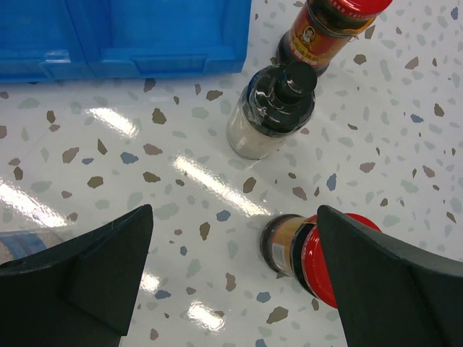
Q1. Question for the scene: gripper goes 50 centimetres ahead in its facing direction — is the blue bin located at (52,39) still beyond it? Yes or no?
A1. No

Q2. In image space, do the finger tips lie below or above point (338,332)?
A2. Above

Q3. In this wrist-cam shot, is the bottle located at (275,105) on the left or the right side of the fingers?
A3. Right

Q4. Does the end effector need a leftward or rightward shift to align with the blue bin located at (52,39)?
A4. Left

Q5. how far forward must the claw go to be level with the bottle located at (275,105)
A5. 103 millimetres

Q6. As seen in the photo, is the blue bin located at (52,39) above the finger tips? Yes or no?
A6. Yes

